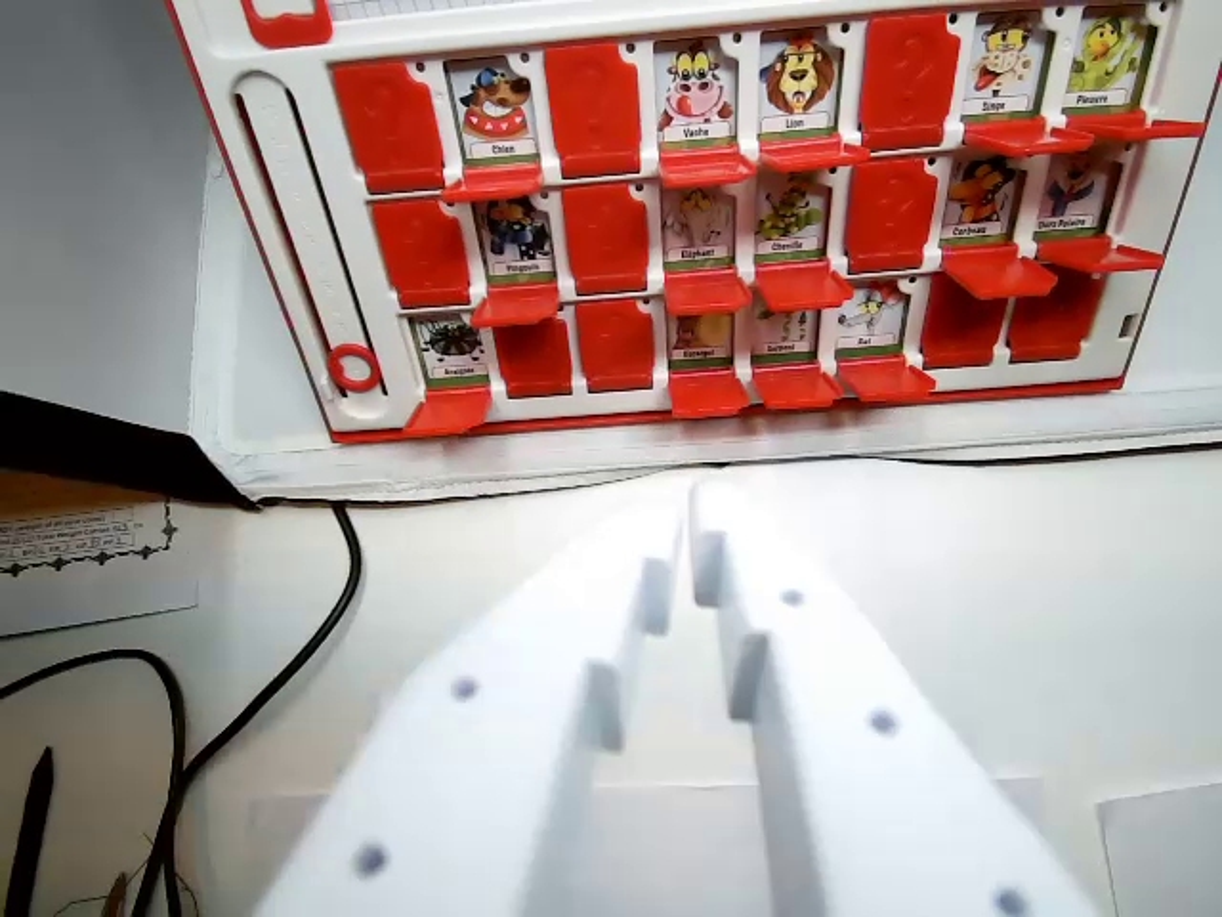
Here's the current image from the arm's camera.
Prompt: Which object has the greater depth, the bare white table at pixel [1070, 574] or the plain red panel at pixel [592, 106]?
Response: the bare white table

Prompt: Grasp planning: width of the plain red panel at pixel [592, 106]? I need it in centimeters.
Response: roughly 2.8cm

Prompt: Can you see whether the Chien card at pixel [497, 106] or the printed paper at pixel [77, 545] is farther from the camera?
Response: the printed paper

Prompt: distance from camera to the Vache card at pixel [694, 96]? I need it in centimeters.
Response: roughly 20.9cm

